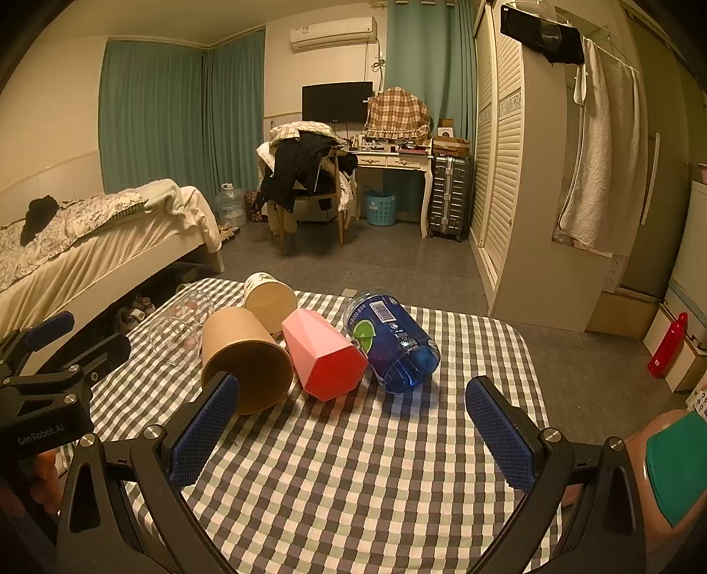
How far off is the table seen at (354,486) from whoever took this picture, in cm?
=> About 18.3 cm.
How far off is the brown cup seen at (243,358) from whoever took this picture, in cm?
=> About 29.2 cm.
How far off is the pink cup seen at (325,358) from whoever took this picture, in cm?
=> About 23.6 cm.
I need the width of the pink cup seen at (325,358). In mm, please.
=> roughly 58 mm
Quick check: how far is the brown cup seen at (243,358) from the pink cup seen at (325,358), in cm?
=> Somewhere around 11.8 cm.
